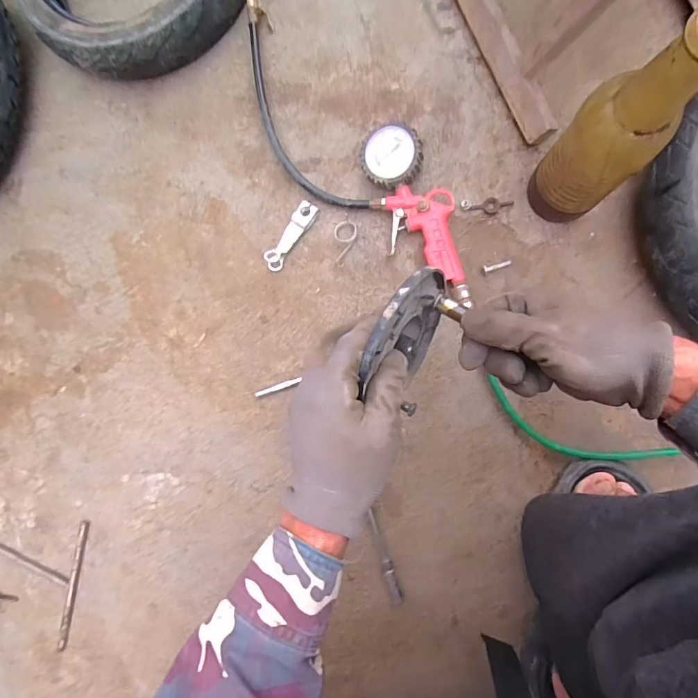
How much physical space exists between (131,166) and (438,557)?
0.642 meters

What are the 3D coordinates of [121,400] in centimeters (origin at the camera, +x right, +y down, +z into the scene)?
(-31.3, 7.1, 59.3)

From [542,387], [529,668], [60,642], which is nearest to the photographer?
[542,387]

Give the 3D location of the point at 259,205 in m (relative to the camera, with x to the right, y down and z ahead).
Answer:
(-0.117, -0.187, 0.560)

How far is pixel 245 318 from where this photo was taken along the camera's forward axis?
22.07 inches

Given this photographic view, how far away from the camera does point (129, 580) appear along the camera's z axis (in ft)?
1.893

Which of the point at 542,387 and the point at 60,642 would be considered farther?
the point at 60,642

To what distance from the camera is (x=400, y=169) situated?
496mm

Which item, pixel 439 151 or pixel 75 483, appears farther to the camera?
pixel 75 483

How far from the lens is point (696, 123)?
0.426 meters

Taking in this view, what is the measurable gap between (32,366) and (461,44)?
0.714 meters

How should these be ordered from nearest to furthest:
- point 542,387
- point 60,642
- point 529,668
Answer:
1. point 542,387
2. point 529,668
3. point 60,642

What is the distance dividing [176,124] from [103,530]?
1.821 feet

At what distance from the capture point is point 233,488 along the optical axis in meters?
0.566

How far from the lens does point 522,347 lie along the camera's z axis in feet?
0.971

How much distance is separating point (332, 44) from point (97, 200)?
37.7 centimetres

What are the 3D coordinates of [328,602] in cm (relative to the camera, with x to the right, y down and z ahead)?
(-1.4, 17.2, 29.2)

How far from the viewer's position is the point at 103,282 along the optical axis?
596mm

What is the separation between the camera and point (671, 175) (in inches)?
17.21

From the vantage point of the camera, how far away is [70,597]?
0.597 meters

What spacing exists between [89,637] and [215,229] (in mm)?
587

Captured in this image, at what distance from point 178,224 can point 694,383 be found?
1.880ft

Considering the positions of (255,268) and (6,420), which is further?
(6,420)
